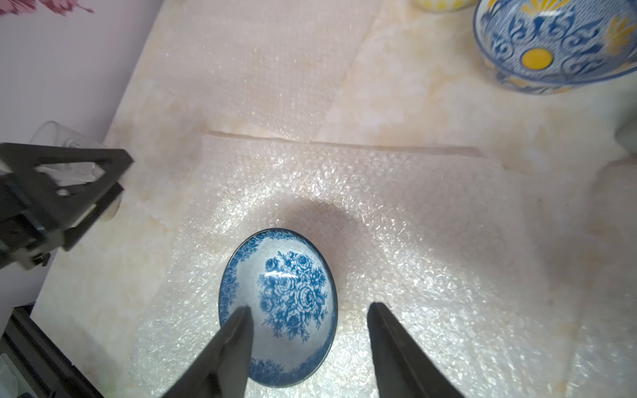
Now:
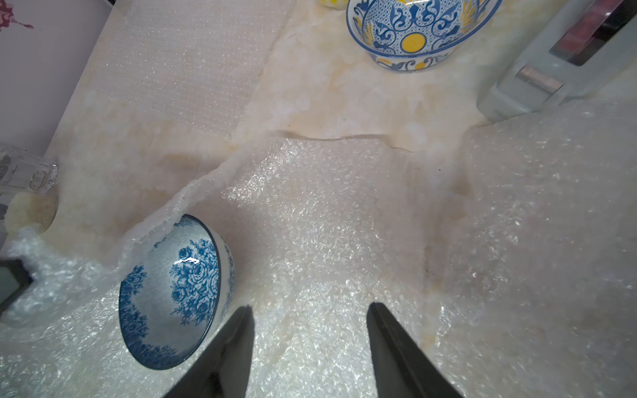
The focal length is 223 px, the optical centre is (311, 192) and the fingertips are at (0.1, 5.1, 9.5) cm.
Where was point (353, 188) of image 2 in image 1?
[460, 211]
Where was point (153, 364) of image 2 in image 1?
[265, 380]
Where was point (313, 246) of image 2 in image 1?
[414, 268]
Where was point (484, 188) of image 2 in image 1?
[631, 232]
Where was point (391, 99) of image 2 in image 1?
[504, 120]
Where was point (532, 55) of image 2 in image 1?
out of view
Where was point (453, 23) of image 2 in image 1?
[592, 41]
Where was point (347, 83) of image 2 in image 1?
[449, 97]
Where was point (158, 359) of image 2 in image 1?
[267, 375]
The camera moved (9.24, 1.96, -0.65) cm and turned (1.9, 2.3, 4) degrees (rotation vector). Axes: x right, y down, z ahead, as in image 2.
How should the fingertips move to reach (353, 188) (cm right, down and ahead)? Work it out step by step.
In image 1: (460, 211)
Lens distortion: small
With the camera's turn undone = (460, 211) rotated by (-1.9, -2.3, -4) degrees = (449, 208)
Shift in x = 449 − 353 = 96 px
Pixels from centre = 449 − 311 = 138 px
Depth = (focal length × move right − pixels from centre × move ahead) ÷ shift = (223 × 9.24 − 138 × (-0.65)) ÷ 96 = (2060.52 − (-89.7)) ÷ 96 = 2150.22 ÷ 96 = 22.4 cm
Right of the camera = (x − centre x) × depth ÷ focal length = (353 − 311) × 22.4 ÷ 223 = 4.2 cm
Down from the camera = (y − centre y) × depth ÷ focal length = (188 − 192) × 22.4 ÷ 223 = -0.4 cm
From the fingertips = (right, down, depth) − fingertips = (4.2, -0.4, 22.4) − (0.1, 5.1, 9.5) = (4.1, -5.5, 12.9) cm
Is that point where the fingertips would close? no
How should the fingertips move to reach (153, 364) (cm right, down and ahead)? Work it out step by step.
In image 1: (265, 380)
Lens distortion: small
With the camera's turn undone = (265, 380) rotated by (-1.9, -2.3, -4) degrees = (268, 398)
Shift in x = 268 − 153 = 115 px
Pixels from centre = 268 − 311 = -43 px
Depth = (focal length × move right − pixels from centre × move ahead) ÷ shift = (223 × 9.24 − (-43) × (-0.65)) ÷ 115 = (2060.52 − 27.95) ÷ 115 = 2032.57 ÷ 115 = 17.7 cm
Right of the camera ≈ -12.5 cm
Down from the camera ≈ 12.7 cm
From the fingertips = (right, down, depth) − fingertips = (-12.5, 12.7, 17.7) − (0.1, 5.1, 9.5) = (-12.6, 7.6, 8.2) cm
Is that point where the fingertips would close? no
